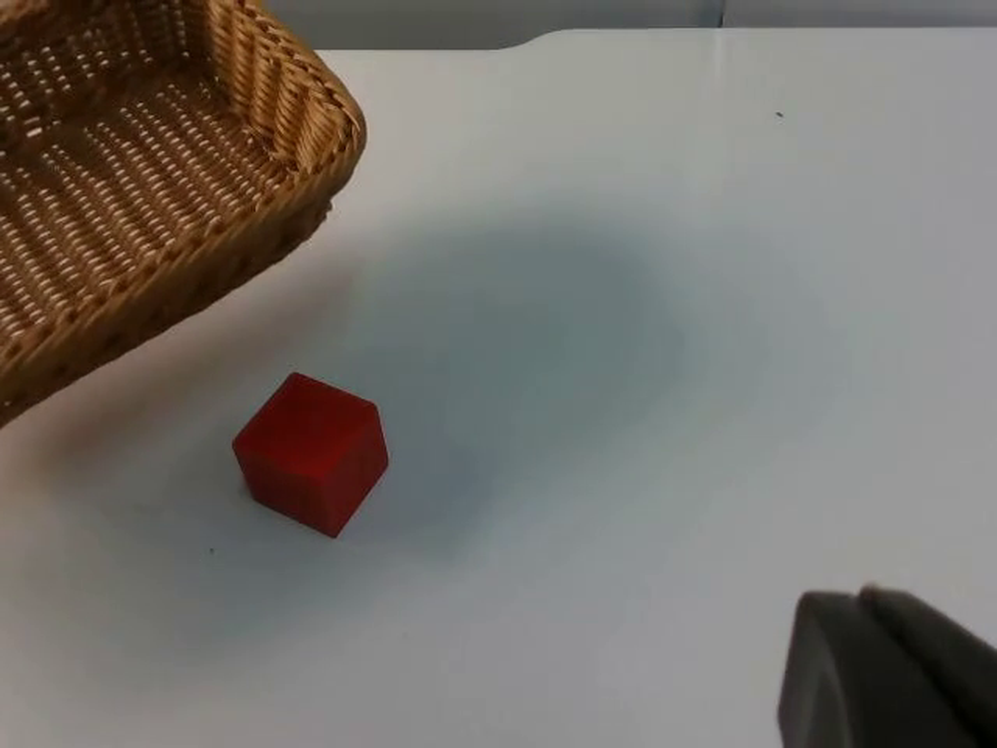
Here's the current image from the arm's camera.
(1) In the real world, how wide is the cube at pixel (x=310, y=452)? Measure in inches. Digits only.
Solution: 2.7
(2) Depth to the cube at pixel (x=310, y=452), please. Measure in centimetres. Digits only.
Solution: 43.6
